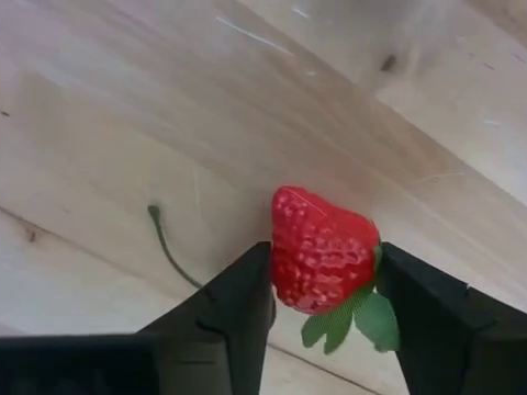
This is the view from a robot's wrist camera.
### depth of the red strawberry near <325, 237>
9.3 centimeters

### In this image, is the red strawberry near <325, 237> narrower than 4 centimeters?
yep

